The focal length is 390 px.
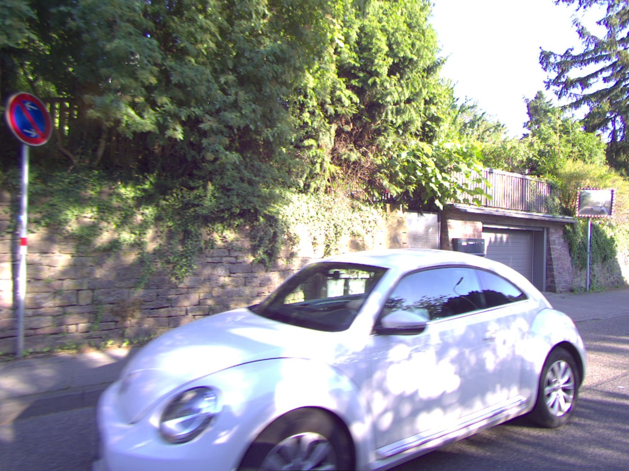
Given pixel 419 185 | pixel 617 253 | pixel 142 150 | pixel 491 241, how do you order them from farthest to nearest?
pixel 617 253, pixel 491 241, pixel 419 185, pixel 142 150

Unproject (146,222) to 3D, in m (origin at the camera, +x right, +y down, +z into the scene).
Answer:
(-2.46, -0.18, 5.69)

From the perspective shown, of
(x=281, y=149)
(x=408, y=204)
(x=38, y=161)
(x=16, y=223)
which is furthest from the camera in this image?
(x=408, y=204)

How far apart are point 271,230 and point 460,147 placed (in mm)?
4452

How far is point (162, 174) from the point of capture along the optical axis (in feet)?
20.6

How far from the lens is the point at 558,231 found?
42.2ft

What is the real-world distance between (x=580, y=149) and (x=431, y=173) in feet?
41.0

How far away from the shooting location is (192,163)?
683cm

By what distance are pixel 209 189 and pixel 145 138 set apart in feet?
3.62

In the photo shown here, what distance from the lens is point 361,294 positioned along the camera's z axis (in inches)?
165

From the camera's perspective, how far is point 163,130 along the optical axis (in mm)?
5622

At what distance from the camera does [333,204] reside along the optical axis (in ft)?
25.5

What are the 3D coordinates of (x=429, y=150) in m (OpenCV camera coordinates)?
(2.48, -1.78, 8.38)

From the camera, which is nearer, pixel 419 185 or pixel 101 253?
pixel 101 253

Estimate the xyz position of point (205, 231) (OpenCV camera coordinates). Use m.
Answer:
(-1.75, -0.06, 6.24)

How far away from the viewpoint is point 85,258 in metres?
5.28

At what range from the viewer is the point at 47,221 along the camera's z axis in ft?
16.7

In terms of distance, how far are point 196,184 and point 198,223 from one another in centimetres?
60

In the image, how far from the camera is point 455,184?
28.8 ft

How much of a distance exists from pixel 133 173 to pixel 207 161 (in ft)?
4.07

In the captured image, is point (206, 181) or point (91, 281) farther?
point (206, 181)

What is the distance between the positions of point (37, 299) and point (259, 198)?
131 inches

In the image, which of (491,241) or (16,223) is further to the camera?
(491,241)
